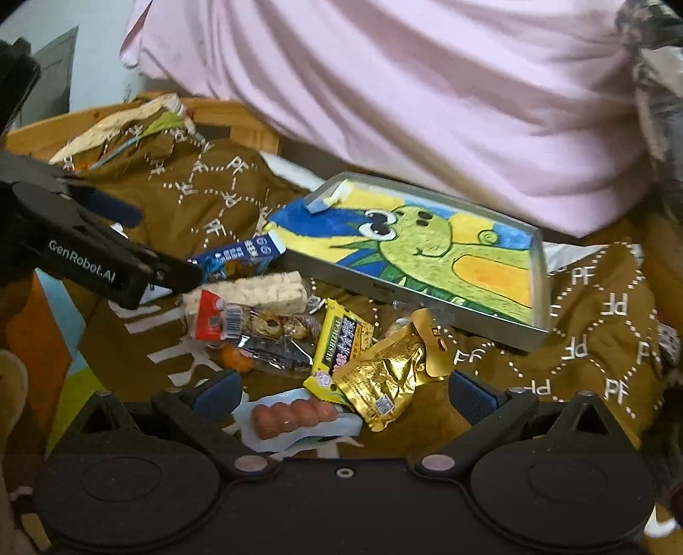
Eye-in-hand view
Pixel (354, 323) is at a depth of 30.8 centimeters.
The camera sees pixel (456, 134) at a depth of 44.9 centimeters.
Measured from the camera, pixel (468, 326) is 31.7 centimeters away.
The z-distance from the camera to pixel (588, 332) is 28.9 centimeters.
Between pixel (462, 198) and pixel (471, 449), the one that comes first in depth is pixel (471, 449).
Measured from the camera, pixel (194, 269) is 18.1 centimeters away.
